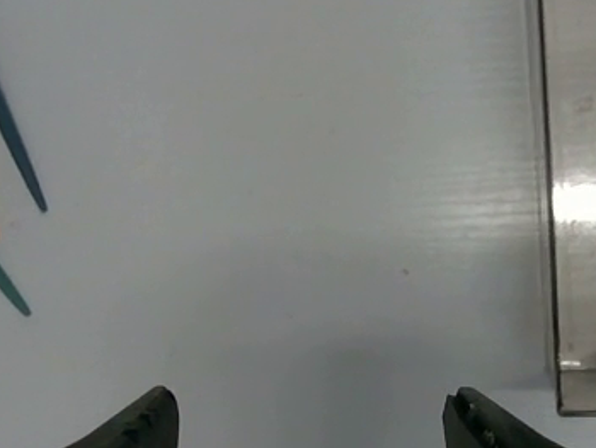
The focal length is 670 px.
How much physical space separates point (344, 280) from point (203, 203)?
0.248 ft

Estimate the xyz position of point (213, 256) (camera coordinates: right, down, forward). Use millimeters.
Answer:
(-39, 15, 312)

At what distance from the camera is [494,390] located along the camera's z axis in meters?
0.27

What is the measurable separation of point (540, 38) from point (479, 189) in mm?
63

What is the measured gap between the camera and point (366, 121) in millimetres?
293

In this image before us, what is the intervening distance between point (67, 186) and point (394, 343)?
0.581ft

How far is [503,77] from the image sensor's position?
277 mm

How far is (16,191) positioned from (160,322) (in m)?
0.10

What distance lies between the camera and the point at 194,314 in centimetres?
31.4

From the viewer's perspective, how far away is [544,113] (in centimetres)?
27.1

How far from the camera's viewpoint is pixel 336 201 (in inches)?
11.66

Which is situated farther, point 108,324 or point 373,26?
point 108,324

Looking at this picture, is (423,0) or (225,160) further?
(225,160)

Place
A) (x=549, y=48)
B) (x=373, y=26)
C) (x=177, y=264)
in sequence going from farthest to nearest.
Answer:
(x=177, y=264), (x=373, y=26), (x=549, y=48)

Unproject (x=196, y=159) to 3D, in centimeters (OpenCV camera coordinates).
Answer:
(-4.7, -2.9, 31.6)

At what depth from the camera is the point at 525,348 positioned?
0.27 m

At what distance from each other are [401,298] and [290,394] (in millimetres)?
67

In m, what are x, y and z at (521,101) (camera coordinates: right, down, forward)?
(0.091, -0.049, 0.275)

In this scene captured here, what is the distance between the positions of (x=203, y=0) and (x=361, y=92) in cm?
8.6

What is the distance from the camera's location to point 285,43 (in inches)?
12.01

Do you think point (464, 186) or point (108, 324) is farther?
point (108, 324)

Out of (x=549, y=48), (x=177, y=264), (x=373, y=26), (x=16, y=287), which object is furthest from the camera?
(x=16, y=287)

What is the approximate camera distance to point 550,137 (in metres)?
0.27
